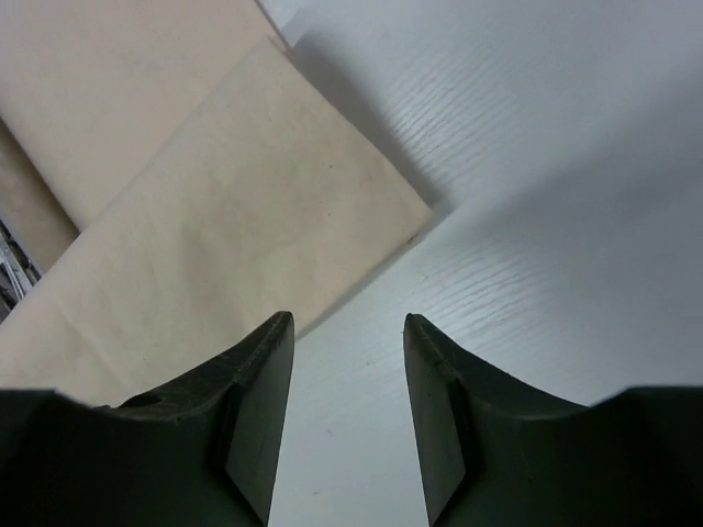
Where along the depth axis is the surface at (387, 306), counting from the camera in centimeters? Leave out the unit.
23.4
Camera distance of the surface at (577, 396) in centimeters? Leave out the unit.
20.7
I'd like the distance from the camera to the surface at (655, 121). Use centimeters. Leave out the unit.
16.5
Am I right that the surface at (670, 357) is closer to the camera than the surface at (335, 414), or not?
yes
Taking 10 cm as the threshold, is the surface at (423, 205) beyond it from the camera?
yes
